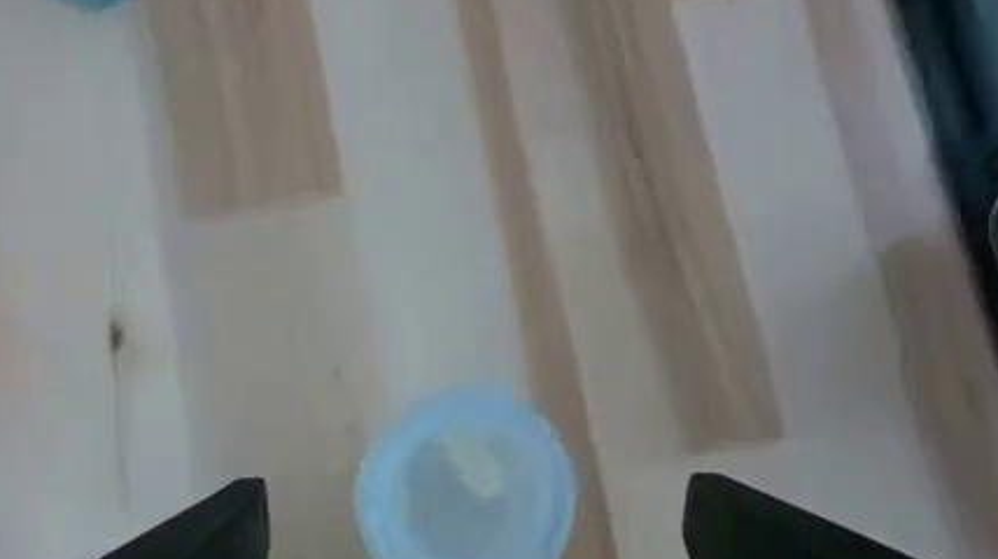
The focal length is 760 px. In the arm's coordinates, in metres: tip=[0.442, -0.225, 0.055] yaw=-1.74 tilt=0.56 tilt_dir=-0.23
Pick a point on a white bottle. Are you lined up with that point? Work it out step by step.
White bottle: at (465, 506)
Going straight down, the gripper lands at: (478, 511)
Offset right in the picture ≈ -0.001 m
Offset up in the picture ≈ 0.001 m
Picture right, in the arm's axes = (cos(yaw), sin(yaw)) = (cos(-1.74), sin(-1.74)) = (-0.168, -0.986)
Picture up, in the arm's axes = (-sin(yaw), cos(yaw)) = (0.986, -0.168)
Move = offset right × picture right + offset up × picture up = -0.001 × (-0.168, -0.986) + 0.001 × (0.986, -0.168) = (0.001, 0.001) m
New position = tip + move = (0.442, -0.225) + (0.001, 0.001) = (0.443, -0.224) m
Distance to move = √(0.001² + 0.001²) = 0.001 m
Lined up (within 0.02 m)? 0.001 < 0.02, so yes
